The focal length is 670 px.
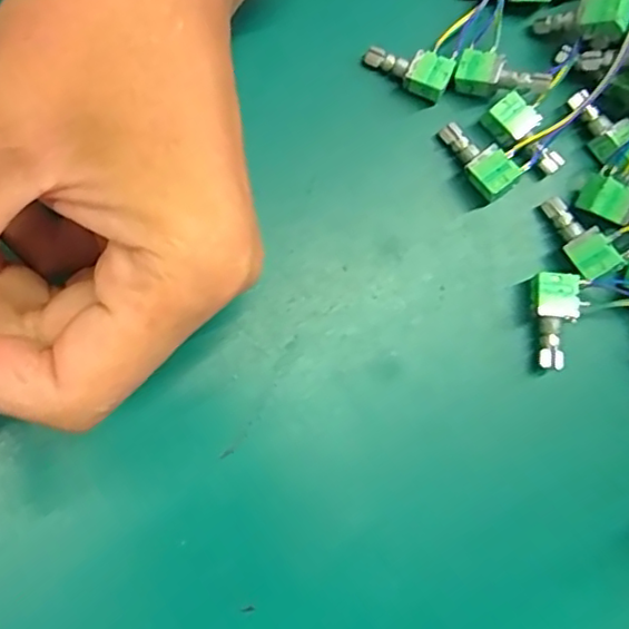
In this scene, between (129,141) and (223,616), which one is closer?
(129,141)

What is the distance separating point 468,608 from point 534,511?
0.034 metres

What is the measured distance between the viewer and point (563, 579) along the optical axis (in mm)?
213

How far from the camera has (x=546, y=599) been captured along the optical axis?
211 millimetres

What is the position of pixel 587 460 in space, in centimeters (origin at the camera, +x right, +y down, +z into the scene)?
(7.9, 4.2, 22.0)

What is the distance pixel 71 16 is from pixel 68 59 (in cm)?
1.0

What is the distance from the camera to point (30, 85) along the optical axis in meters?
0.128

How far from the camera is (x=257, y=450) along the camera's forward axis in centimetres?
20.5

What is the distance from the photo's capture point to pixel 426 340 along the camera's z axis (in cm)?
21.7

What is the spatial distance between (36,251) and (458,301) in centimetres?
12.9

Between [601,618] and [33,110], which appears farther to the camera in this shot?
[601,618]

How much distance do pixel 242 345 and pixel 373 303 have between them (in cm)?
4.3

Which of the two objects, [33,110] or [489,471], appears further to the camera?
[489,471]

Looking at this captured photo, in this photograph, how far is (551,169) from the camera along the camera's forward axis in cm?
22.5

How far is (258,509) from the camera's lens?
0.666ft

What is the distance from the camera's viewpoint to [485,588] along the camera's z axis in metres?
0.209

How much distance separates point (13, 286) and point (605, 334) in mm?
177

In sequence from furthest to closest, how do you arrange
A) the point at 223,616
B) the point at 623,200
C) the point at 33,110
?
the point at 623,200
the point at 223,616
the point at 33,110

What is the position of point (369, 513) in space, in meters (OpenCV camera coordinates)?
(0.014, 0.056, 0.205)

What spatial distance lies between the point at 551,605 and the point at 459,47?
0.171 m

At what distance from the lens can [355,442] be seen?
0.208m

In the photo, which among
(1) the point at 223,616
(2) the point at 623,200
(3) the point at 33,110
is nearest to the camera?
(3) the point at 33,110

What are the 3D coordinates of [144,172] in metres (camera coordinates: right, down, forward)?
(-0.036, -0.030, 0.137)
